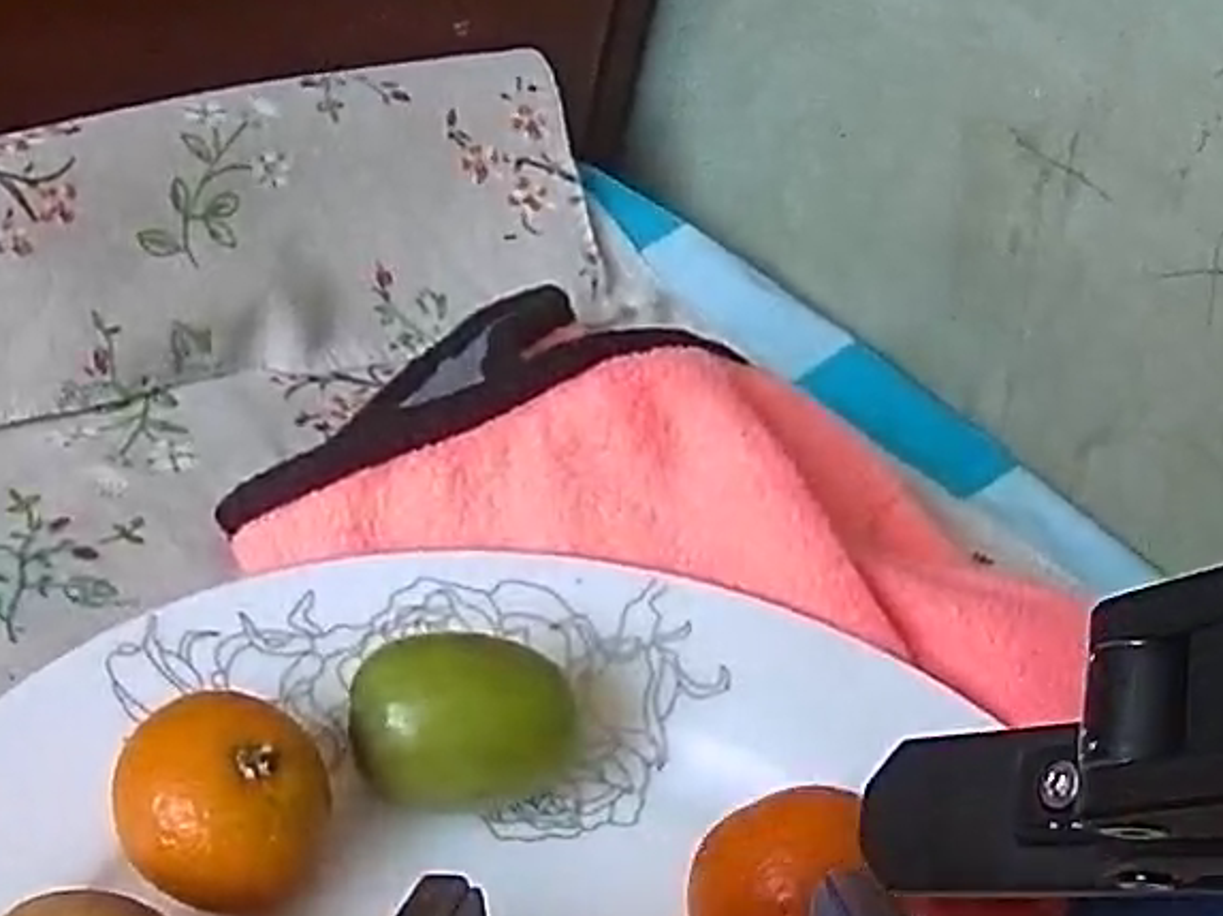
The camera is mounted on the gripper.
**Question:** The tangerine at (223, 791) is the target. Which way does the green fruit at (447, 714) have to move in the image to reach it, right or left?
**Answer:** left

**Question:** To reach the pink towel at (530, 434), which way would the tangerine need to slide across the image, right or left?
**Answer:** right

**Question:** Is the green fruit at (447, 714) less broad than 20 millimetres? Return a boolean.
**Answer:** false

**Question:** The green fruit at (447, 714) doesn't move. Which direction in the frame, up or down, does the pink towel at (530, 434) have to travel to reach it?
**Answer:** down

